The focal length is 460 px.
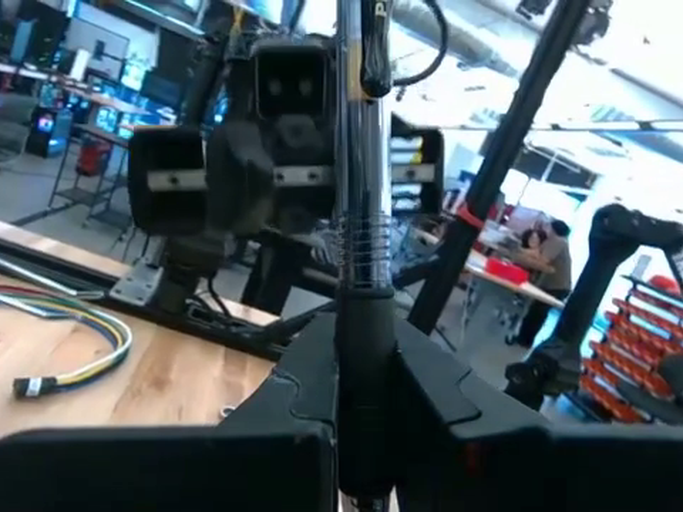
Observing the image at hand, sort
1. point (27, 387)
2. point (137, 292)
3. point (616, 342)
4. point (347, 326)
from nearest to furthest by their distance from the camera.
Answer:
point (347, 326) → point (27, 387) → point (137, 292) → point (616, 342)

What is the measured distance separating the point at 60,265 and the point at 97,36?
15.934 ft

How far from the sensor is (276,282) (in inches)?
49.46

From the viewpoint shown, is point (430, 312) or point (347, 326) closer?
point (347, 326)

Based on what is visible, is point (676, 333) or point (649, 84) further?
point (649, 84)

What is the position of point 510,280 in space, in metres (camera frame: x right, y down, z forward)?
(1.200, 0.179, 3.353)

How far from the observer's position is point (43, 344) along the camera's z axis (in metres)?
0.499

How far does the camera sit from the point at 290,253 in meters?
1.243

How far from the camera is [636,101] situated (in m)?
4.632

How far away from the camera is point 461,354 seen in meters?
3.894

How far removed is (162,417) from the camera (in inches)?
18.57

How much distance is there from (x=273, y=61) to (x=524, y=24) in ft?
16.381

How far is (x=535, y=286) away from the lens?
12.245 ft

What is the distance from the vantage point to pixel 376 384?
0.277 feet

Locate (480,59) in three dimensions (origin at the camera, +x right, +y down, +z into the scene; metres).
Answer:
(1.386, -1.981, 4.703)

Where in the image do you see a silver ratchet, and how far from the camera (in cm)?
(357, 243), 9.0 cm

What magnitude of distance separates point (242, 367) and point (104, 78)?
4.824m

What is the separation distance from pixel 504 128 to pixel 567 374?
40.2 cm
